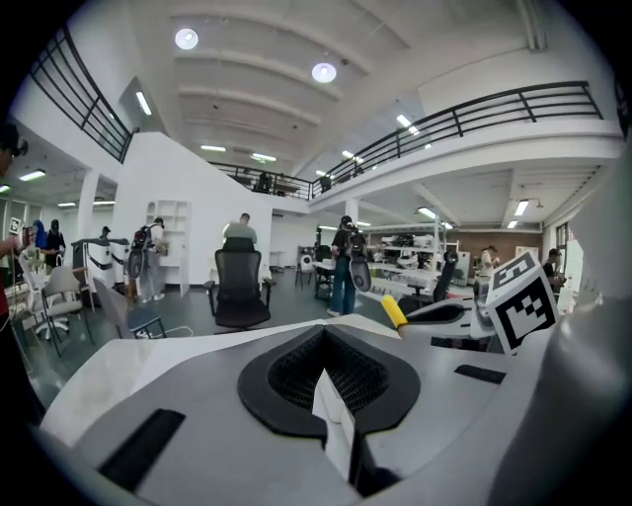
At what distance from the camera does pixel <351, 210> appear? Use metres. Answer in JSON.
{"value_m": 3.644}
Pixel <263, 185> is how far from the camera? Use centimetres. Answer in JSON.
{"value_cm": 502.2}
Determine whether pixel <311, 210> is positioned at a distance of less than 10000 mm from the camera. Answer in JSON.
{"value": true}
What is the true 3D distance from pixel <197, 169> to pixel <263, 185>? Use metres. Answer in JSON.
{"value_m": 2.681}
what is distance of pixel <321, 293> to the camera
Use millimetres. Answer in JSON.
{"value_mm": 3330}
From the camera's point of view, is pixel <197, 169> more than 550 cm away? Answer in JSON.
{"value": false}
